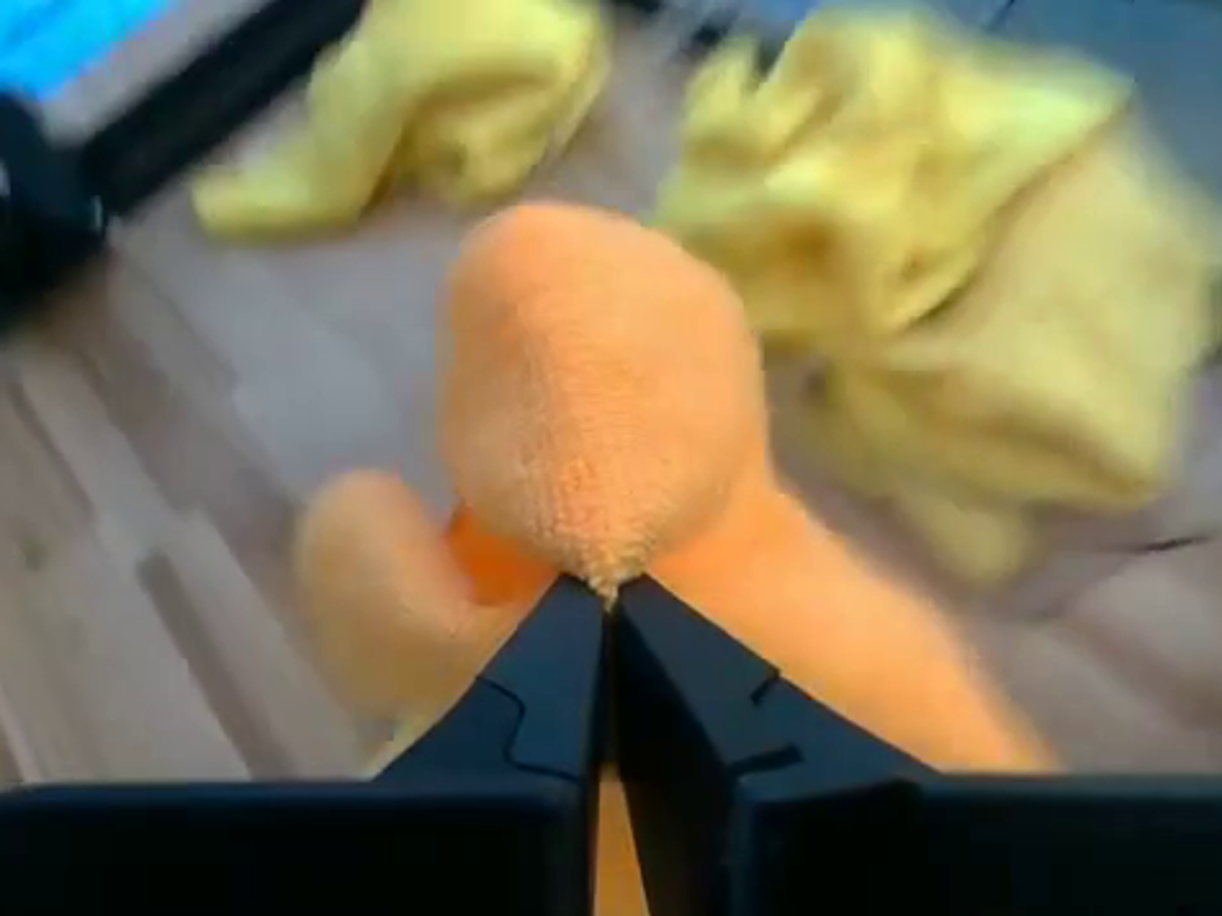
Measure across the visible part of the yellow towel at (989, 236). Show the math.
True size ~ 13.4 cm
Opposite edges: (816, 359), (1138, 131)
Apparent size = sqrt((1138 - 816)**2 + (359 - 131)**2) = 395 px
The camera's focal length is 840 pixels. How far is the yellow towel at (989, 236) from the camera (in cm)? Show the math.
Distance from the camera = focal length * true size / apparent size = 840 * 13.4 / 395 = 28.5 cm
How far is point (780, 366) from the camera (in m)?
0.329
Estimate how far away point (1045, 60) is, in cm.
41.1
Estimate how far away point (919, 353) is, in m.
0.287
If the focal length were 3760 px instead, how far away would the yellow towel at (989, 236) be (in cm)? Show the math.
Distance from the camera = focal length * true size / apparent size = 3760 * 13.4 / 395 = 127.6 cm
